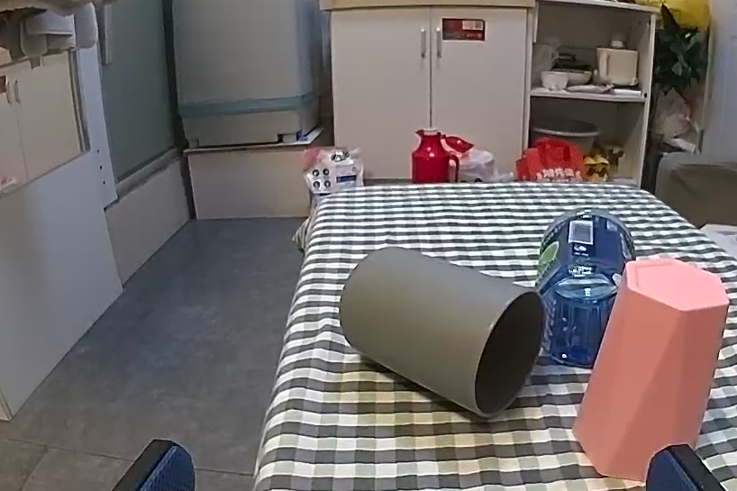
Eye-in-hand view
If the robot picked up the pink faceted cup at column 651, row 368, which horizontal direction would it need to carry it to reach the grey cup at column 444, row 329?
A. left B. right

A.

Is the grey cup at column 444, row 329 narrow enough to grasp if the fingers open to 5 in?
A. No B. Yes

B.

